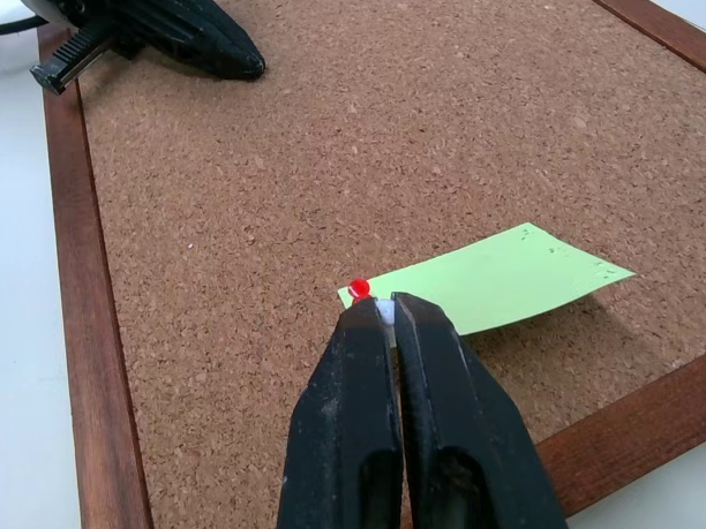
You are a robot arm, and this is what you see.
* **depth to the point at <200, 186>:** 0.19m
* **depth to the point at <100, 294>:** 0.16m
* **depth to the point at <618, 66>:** 0.21m
